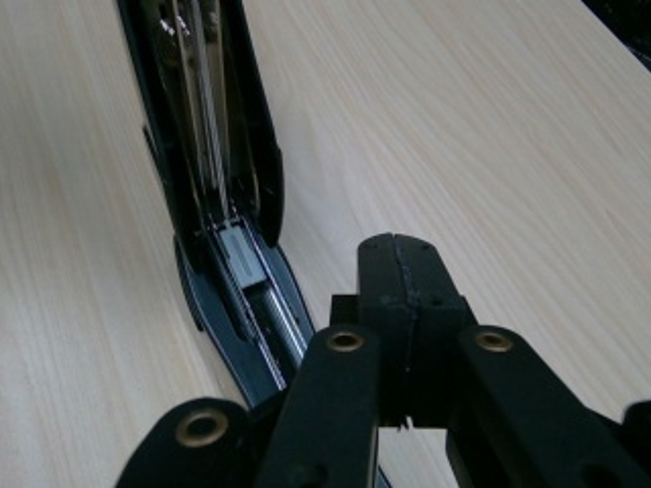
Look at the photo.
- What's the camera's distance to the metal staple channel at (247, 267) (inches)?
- ~7.7in
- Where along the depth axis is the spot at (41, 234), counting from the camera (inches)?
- ~9.1in
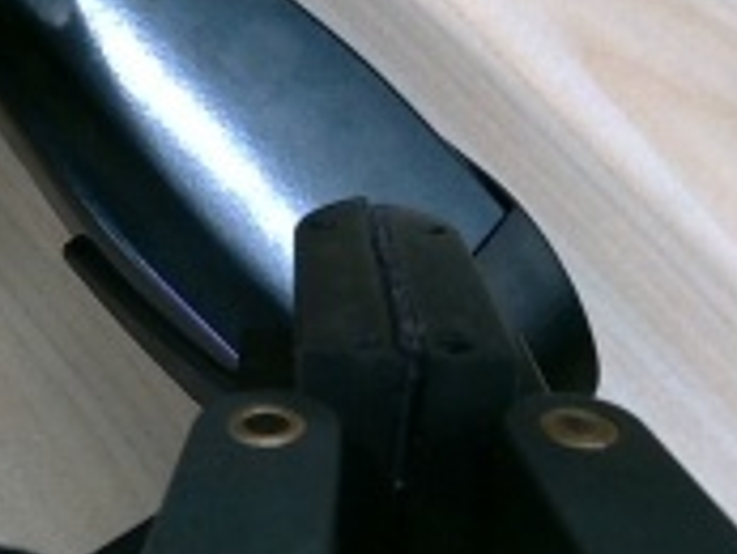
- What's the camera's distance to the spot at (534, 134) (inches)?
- ~6.0in
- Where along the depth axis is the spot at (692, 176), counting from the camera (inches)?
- ~6.2in
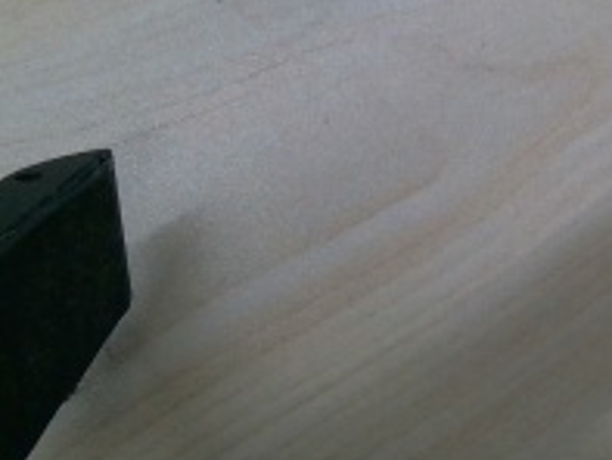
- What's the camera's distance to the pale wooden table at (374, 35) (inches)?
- ~4.4in
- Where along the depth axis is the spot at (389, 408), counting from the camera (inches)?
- ~4.1in
